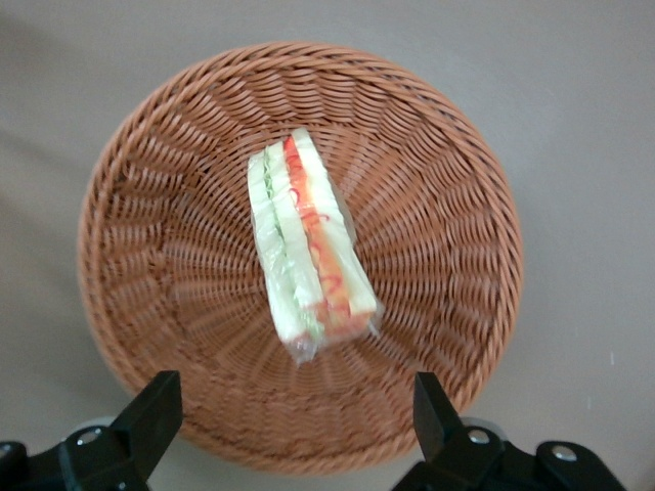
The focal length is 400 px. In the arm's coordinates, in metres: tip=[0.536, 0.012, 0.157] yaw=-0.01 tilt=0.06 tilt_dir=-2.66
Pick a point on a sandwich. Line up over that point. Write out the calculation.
Sandwich: at (308, 239)
Spot straight below the gripper: (308, 345)
Error right in the image: about 0.000 m
Error up in the image: about 0.049 m
Image right, in the arm's axes = (cos(yaw), sin(yaw)) = (cos(-0.01), sin(-0.01)) = (1.000, -0.010)
Image up, in the arm's axes = (-sin(yaw), cos(yaw)) = (0.010, 1.000)
Move = error right * image right + error up * image up = 0.000 * (1.000, -0.010) + 0.049 * (0.010, 1.000) = (0.000, 0.049) m
Target = tip + move = (0.536, 0.012) + (0.000, 0.049) = (0.536, 0.061) m
Length of the move = sqrt(0.000^2 + 0.049^2) = 0.049 m
Lined up to begin with (within 0.02 m)? 0.049 >= 0.02, so no
